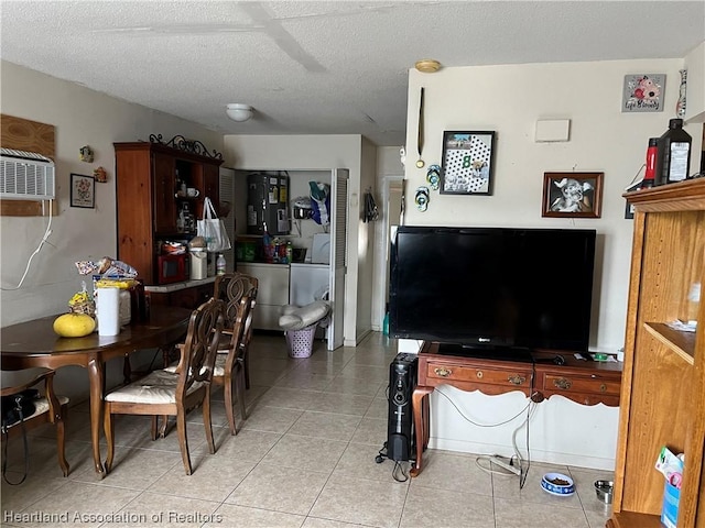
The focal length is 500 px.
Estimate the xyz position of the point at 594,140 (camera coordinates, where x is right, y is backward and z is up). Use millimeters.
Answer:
(1368, -2814, 701)

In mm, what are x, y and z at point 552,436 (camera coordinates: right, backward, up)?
(1199, -2982, -1033)

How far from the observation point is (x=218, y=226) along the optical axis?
15.6ft

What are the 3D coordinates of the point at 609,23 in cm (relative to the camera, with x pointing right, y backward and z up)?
(115, -223, 108)

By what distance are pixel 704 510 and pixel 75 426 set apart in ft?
11.3

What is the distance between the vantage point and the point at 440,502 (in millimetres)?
2533

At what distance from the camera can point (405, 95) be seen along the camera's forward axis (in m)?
3.61

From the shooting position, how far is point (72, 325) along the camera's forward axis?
2.71 meters

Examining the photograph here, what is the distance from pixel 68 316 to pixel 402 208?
2.03 m

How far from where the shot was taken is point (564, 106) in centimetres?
283

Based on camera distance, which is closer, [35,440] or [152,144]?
[35,440]

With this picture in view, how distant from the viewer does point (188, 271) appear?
4484 mm

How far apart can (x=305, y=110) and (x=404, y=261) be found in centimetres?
199

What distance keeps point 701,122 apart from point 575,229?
2.67 ft

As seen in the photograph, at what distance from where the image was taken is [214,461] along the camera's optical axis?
9.51 ft

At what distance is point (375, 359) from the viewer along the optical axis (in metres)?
5.21

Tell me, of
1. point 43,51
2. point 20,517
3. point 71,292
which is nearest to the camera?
point 20,517

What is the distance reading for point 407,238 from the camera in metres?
2.81

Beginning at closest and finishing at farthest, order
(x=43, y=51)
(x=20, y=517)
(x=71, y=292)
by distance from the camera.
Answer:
(x=20, y=517) → (x=43, y=51) → (x=71, y=292)

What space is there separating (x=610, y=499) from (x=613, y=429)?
0.49 m

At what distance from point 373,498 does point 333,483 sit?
0.84 feet

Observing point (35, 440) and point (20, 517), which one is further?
point (35, 440)

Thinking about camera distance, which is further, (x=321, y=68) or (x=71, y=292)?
(x=71, y=292)
